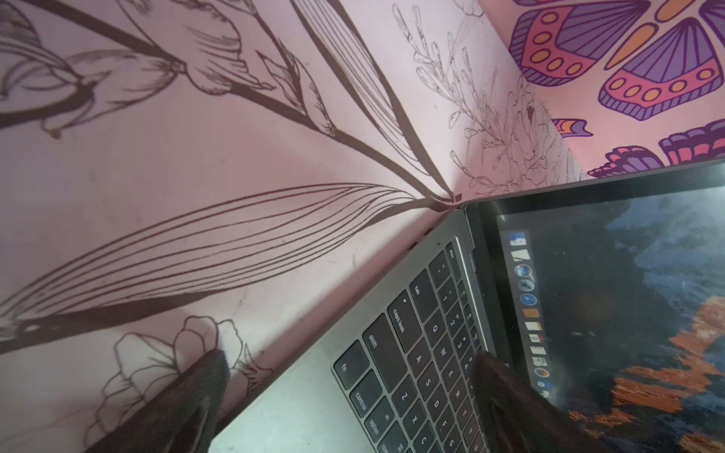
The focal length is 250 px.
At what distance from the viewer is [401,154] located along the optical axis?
0.142m

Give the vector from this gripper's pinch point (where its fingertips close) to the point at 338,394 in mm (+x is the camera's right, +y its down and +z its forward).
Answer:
(-6, 24, 23)

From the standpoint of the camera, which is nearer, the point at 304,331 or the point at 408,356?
the point at 304,331

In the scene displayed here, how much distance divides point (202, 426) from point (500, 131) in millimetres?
243

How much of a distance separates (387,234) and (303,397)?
0.081 m

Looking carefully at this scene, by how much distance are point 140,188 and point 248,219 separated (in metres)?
0.033

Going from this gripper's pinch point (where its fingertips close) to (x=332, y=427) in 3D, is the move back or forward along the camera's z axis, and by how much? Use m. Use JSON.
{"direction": "forward", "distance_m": 0.022}

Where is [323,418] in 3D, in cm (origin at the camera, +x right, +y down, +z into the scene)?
(-1.2, 8.3, 11.4)

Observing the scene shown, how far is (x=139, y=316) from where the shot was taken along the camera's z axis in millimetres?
81

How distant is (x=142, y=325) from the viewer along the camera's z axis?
0.266 ft

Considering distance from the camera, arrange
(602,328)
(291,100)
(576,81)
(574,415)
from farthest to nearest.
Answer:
(576,81)
(574,415)
(602,328)
(291,100)

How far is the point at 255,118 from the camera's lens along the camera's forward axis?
0.318 feet

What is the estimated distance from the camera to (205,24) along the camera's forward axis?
0.086m

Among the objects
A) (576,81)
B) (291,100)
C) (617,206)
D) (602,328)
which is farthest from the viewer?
(576,81)

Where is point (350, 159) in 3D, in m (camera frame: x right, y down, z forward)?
(0.000, -0.028, 0.123)

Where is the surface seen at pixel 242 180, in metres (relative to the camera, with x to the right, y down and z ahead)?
(-0.041, -0.015, 0.095)

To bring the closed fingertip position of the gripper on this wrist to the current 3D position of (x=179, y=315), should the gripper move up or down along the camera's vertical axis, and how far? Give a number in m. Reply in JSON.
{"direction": "up", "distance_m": 0.021}

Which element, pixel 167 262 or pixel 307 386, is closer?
pixel 167 262

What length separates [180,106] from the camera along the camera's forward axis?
8.4 centimetres

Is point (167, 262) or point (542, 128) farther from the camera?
point (542, 128)

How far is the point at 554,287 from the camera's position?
160mm

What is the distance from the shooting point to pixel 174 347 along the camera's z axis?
0.283ft

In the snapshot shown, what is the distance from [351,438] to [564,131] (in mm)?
387

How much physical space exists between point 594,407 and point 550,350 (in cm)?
5.4

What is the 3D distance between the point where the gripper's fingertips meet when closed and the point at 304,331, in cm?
2.9

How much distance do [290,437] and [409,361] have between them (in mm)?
71

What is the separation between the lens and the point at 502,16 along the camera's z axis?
20.9cm
